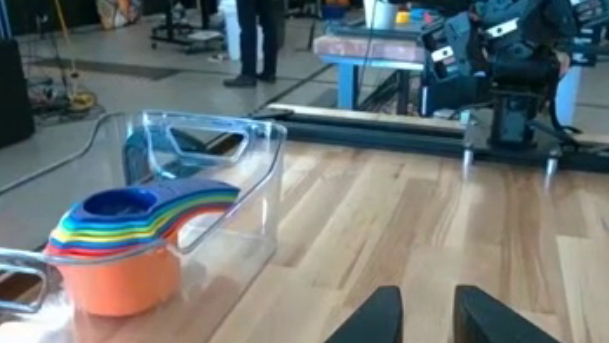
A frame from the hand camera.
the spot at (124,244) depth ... 39 cm
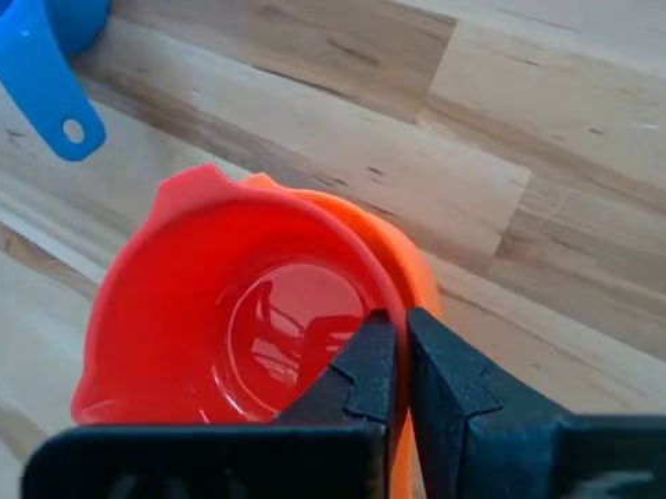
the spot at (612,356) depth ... 15 cm
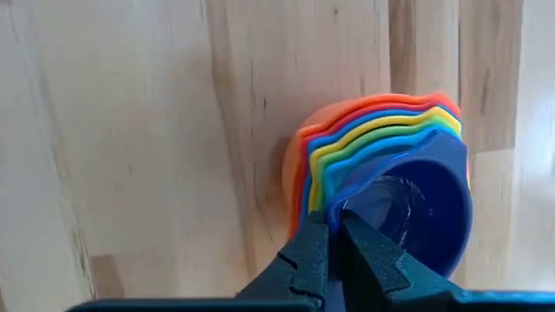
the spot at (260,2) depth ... 18 cm
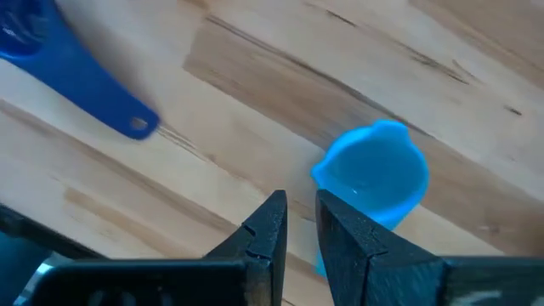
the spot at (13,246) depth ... 24 cm
